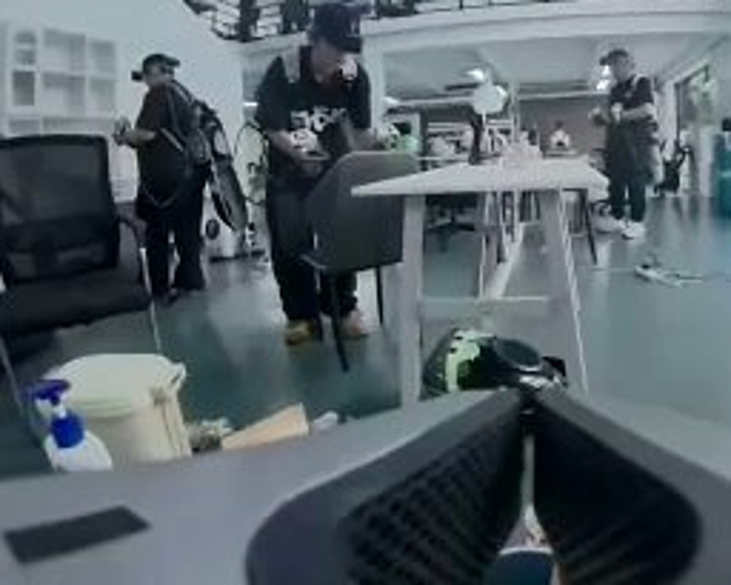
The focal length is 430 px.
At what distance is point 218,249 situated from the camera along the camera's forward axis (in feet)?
13.599

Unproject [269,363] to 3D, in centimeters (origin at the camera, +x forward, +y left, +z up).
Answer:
(191.2, 39.5, -29.4)

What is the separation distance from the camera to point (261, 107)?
5.863 ft

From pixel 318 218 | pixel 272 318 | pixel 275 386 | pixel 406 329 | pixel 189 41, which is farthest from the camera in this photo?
pixel 189 41

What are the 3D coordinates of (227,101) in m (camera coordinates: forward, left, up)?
(4.907, 1.711, 2.093)

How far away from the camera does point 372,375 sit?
66.17 inches

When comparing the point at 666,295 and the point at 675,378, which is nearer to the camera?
the point at 675,378

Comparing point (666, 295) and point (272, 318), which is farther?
point (272, 318)

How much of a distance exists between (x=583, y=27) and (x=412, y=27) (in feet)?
7.605

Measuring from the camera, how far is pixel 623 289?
6.596 feet

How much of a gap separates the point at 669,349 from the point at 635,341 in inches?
5.95

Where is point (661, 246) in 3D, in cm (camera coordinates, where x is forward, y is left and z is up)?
(254.9, -204.8, 24.7)

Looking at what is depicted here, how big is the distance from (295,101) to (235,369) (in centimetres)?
111.4

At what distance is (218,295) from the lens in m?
3.019

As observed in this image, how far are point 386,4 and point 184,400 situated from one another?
6107 millimetres

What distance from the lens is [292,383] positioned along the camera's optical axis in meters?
1.726

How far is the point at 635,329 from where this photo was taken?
5.216 feet

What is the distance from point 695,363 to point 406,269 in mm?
1096

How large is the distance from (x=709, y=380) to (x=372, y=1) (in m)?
6.682

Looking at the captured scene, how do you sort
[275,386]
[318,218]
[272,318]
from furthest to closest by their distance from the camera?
[272,318] → [275,386] → [318,218]

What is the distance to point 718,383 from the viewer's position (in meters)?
1.108

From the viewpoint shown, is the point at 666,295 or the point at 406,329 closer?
the point at 406,329

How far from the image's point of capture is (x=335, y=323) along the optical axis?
1.677m
